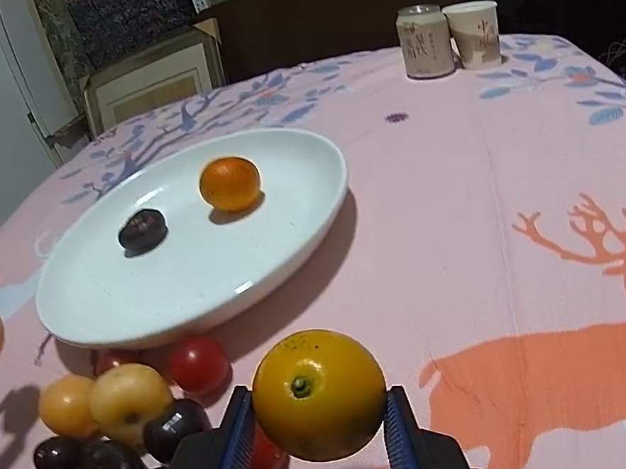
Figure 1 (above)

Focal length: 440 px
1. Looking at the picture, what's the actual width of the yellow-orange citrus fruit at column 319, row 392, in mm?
About 36 mm.
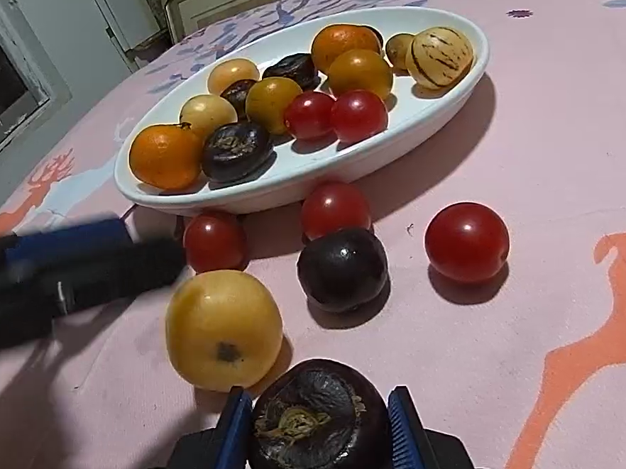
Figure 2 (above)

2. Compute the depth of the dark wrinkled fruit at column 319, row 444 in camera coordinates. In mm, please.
I'd estimate 103 mm.
